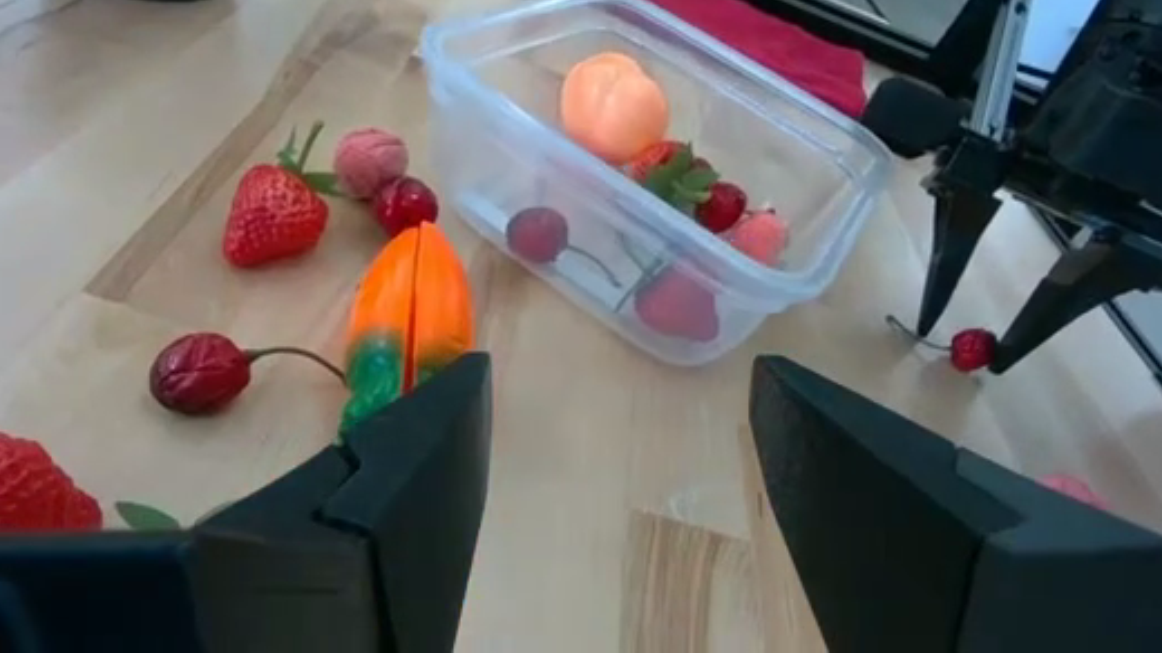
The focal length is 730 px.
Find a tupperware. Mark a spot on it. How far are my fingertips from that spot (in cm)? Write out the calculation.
Where the fingertips would meet: pixel (625, 383), depth ≈ 11.0 cm
Tupperware: pixel (818, 150), depth ≈ 35.5 cm
Ahead = object depth - fingertip depth = 35.5 - 11.0 = 24.5 cm
Right of the fingertips ≈ 11.8 cm
Down from the fingertips ≈ -7.1 cm
Straight-line distance = sqrt(ahead^2 + right^2 + down^2) = sqrt(24.5^2 + 11.8^2 + (-7.1)^2) = 28.1 cm
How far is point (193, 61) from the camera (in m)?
0.327
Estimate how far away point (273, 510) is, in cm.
6.1
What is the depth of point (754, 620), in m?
0.215
